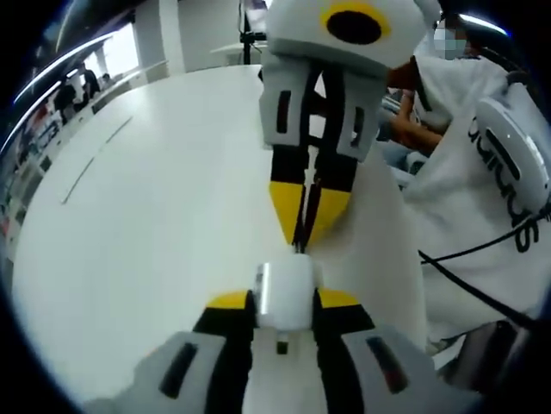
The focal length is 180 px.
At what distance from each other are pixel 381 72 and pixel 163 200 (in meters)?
0.226

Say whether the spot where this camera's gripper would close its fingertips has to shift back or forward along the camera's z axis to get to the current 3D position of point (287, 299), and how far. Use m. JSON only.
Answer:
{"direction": "back", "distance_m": 0.034}

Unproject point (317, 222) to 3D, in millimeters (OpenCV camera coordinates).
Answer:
(26, 11, 124)

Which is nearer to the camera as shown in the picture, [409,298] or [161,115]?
[409,298]

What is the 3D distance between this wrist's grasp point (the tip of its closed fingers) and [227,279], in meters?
0.039

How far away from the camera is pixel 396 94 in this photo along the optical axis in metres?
0.993

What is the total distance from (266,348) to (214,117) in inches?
12.86

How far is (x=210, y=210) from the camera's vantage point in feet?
0.545

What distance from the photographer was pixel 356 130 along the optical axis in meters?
0.105

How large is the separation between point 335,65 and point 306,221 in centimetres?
11.1

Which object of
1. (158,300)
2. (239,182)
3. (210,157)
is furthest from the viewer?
(210,157)

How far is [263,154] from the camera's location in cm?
21.4

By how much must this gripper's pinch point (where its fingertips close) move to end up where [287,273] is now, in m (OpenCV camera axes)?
(0.007, -0.012, -0.025)

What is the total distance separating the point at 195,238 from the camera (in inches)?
5.86

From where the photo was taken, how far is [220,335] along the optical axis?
6.0 centimetres

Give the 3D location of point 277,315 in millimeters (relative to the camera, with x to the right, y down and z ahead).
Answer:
(-1, 60, 87)

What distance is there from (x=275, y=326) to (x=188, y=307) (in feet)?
0.250

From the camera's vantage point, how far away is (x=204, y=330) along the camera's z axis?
0.205ft

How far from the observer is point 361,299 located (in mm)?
120

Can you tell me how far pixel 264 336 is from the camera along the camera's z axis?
105mm

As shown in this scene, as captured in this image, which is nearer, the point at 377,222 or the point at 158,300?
the point at 158,300

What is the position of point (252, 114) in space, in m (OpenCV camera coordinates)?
(-0.046, -0.157, 0.279)

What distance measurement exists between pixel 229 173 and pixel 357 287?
17.1cm

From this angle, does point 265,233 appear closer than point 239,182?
Yes

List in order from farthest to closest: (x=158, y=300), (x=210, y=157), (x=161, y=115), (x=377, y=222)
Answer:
(x=161, y=115) → (x=210, y=157) → (x=377, y=222) → (x=158, y=300)

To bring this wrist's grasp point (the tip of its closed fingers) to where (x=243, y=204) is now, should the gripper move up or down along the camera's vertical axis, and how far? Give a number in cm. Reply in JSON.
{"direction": "up", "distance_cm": 5.2}
